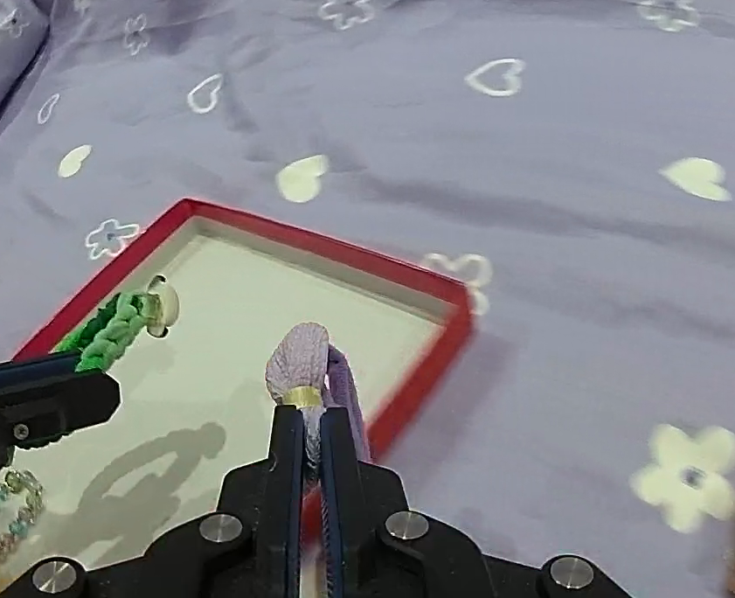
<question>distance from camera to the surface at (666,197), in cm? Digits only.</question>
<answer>23.7</answer>
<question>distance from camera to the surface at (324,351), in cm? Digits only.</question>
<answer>15.0</answer>
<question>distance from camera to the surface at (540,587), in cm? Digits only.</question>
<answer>7.0</answer>
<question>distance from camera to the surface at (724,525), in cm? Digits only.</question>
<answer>15.0</answer>
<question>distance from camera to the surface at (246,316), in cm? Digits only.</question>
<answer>28.3</answer>
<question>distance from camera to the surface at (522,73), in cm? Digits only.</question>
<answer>30.9</answer>
